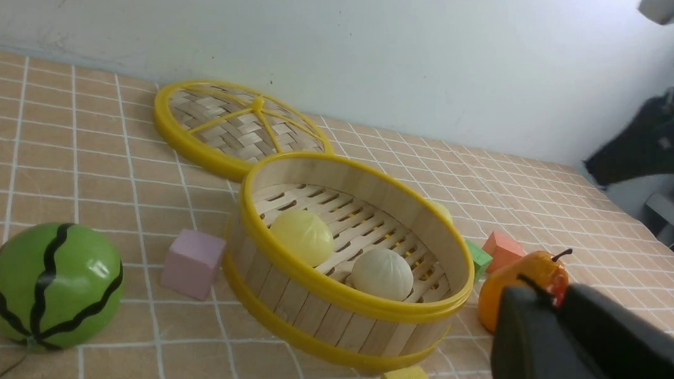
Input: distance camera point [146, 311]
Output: 0.401 m
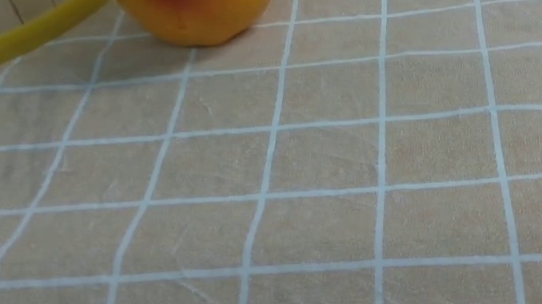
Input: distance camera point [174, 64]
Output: 0.366 m
